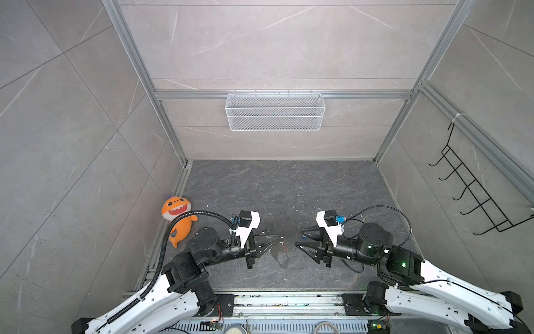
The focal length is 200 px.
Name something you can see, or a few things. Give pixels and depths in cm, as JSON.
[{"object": "black wire hook rack", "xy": [459, 167], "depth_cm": 73.3}]
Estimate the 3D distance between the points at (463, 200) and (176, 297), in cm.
96.6
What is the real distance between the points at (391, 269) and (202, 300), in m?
0.548
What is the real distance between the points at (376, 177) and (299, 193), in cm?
46.6
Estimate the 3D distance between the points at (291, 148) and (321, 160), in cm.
19.4
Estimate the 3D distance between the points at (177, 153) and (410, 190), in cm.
126.8
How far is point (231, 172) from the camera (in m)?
1.168
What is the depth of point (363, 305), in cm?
74.5
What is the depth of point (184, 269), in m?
0.478
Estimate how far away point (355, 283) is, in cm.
80.4
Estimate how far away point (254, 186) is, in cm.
111.0
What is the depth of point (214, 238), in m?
0.459
